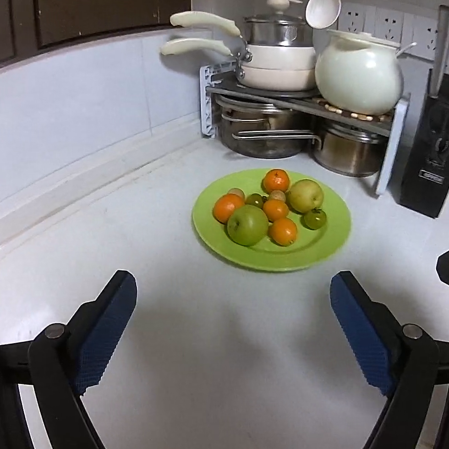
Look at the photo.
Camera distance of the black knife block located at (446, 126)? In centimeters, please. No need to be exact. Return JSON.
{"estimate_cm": 31}
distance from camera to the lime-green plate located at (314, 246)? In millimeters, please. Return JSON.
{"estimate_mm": 340}
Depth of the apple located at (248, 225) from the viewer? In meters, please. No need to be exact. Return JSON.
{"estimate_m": 0.33}
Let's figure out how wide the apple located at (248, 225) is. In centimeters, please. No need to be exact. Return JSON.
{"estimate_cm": 5}
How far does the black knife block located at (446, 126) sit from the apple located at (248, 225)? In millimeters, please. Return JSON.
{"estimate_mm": 319}
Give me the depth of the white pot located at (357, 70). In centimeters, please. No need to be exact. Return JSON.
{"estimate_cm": 36}
